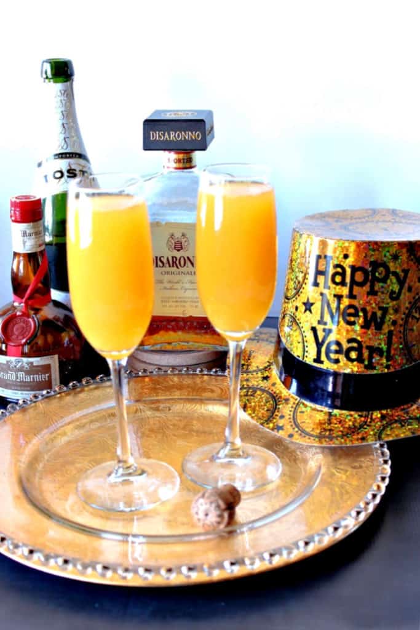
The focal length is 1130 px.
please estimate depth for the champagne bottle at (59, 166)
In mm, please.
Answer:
approximately 986 millimetres
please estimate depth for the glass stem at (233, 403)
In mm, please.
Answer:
approximately 847 millimetres
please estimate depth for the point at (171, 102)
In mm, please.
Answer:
approximately 1067 millimetres
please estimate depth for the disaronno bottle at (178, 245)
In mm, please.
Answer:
approximately 960 millimetres
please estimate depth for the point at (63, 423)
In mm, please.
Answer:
approximately 897 millimetres
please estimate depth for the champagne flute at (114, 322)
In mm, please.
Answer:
approximately 773 millimetres
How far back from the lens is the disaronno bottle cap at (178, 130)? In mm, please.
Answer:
approximately 927 millimetres
